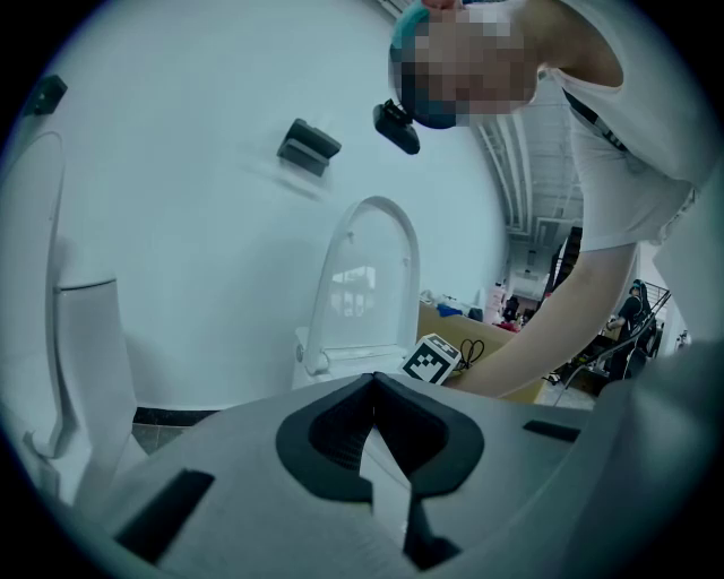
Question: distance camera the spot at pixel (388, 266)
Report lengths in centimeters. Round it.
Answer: 57 cm

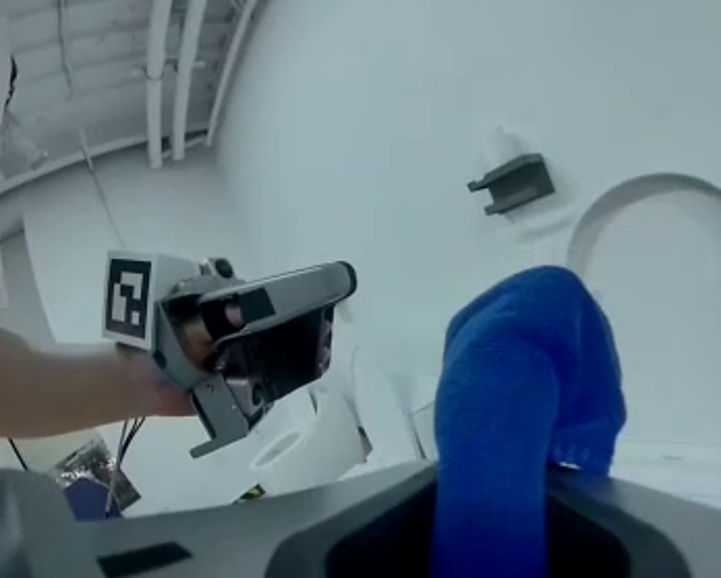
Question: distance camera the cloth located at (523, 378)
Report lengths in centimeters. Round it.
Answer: 7 cm

